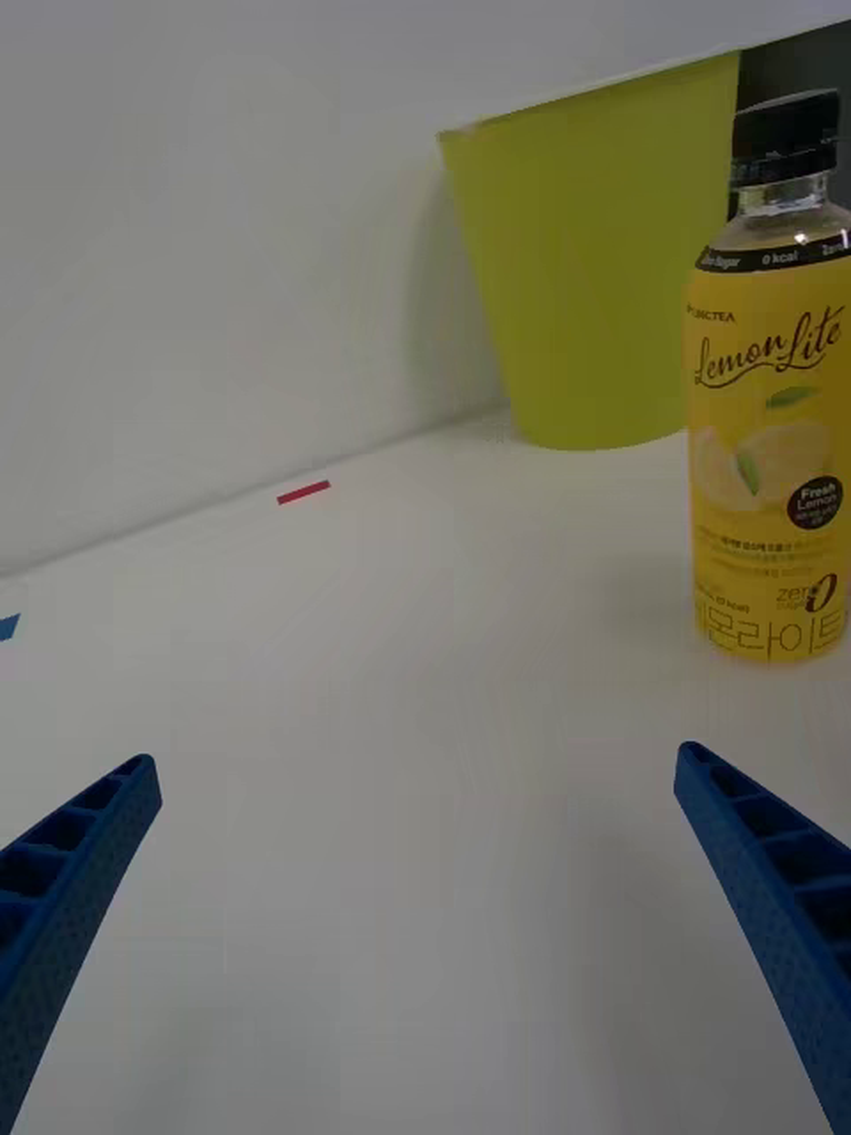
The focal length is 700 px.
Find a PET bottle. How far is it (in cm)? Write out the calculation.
Location: (768, 461)
Edges: (767, 103), (767, 660)
Apparent size = 660 - 103 = 557 px
Real size ≈ 20.3 cm
Depth = focal length * real size / apparent size = 700 * 20.3 / 557 = 25.5 cm
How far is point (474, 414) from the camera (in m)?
0.646
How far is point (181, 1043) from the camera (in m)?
0.216
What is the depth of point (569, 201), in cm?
42.5
